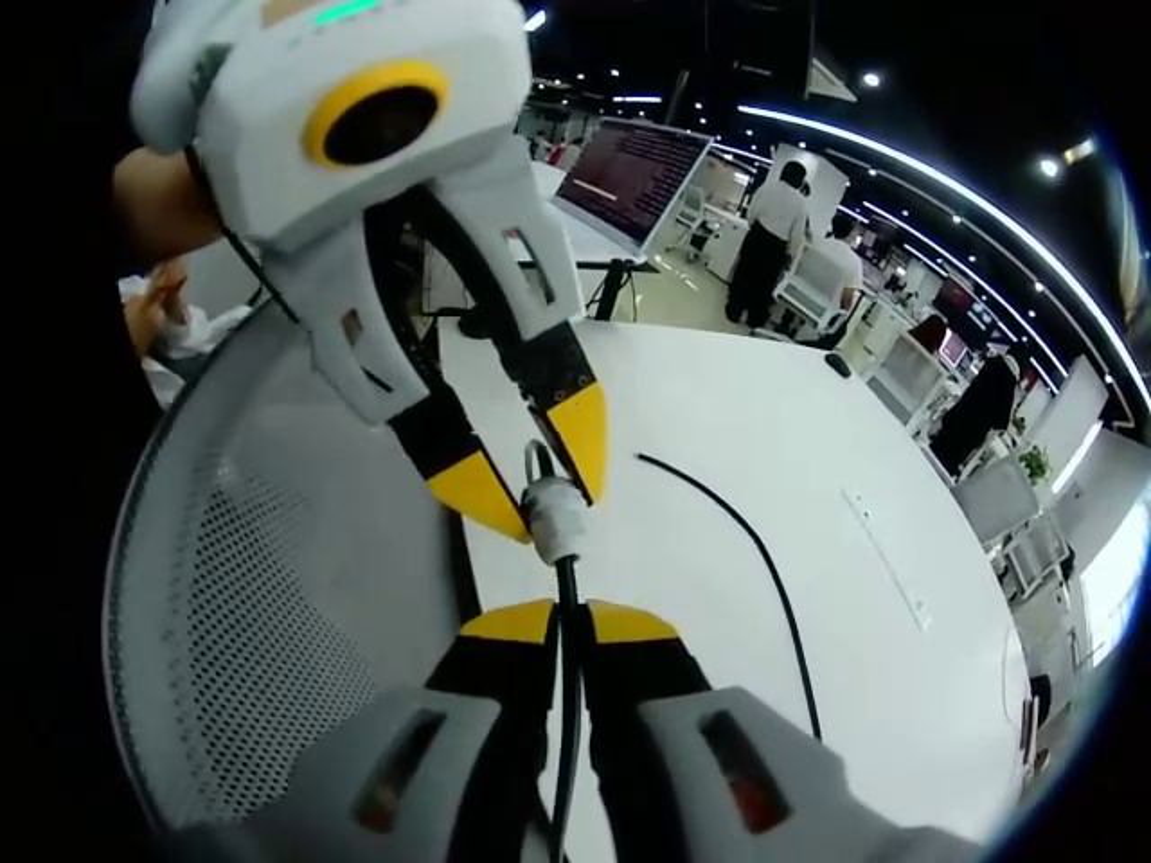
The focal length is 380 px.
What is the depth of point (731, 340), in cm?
79.9
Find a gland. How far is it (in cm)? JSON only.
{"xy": [549, 513], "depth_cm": 12.2}
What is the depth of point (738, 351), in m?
0.768
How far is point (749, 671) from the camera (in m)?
0.283
